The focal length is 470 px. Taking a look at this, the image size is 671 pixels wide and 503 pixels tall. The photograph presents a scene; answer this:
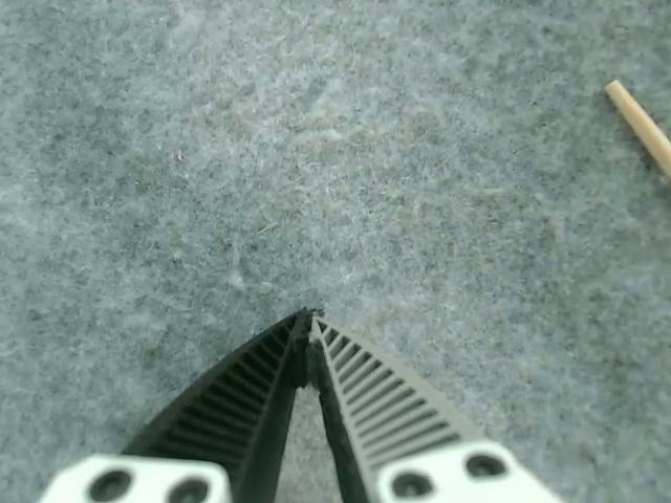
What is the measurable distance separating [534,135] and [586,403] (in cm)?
7.8

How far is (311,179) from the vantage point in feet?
0.459

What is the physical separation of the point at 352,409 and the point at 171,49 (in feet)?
0.392

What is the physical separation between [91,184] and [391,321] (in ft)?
0.317

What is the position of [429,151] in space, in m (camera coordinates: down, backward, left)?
(-0.029, -0.141, -0.028)

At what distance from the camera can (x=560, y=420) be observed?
0.132m

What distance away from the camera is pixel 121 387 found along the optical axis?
0.439 feet

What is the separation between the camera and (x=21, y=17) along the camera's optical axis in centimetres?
14.7

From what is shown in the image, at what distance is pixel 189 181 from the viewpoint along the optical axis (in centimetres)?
14.0

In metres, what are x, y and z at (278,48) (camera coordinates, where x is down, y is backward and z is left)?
(-0.061, -0.145, 0.017)

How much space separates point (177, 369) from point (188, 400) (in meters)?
0.047

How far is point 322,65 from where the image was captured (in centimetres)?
14.4

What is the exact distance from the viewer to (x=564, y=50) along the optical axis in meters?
0.144

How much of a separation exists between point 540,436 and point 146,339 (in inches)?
4.47

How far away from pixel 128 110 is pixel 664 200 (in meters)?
0.161

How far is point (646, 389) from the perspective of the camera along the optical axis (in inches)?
5.21

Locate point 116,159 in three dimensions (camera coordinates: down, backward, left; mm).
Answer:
(-27, -141, 65)

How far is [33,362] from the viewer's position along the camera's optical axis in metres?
0.135
